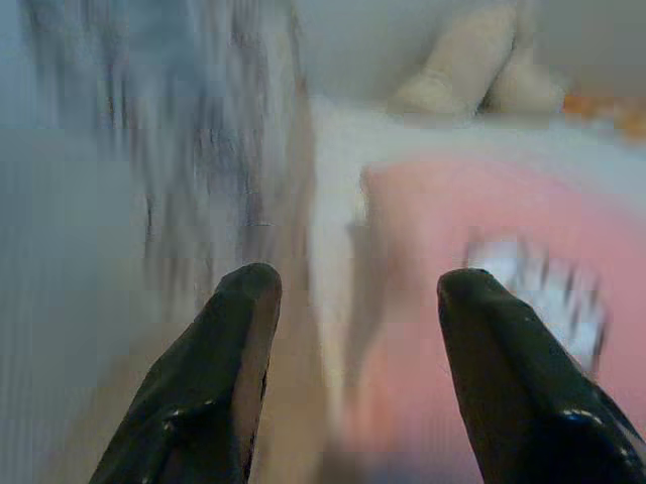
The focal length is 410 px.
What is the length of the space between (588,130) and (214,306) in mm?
1051

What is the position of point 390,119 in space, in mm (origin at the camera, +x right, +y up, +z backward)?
(132, 262, -862)

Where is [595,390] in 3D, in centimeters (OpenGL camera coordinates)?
(4.0, -2.2, -6.1)

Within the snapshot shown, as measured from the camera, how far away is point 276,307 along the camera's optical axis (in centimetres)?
10.6

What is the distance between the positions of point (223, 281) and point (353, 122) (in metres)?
0.81

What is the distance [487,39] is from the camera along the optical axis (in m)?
0.91

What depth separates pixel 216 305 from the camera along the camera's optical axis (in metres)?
0.08

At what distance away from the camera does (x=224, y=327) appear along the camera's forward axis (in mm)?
70

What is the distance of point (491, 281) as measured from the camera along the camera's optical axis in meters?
0.09

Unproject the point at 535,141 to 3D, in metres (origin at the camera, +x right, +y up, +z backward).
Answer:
(0.439, 0.216, -0.862)

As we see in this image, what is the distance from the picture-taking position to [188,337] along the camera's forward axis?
0.228ft

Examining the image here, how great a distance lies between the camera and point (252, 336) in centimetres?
7.3

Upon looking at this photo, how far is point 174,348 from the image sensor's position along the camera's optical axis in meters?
0.07

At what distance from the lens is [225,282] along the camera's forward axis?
0.09 meters
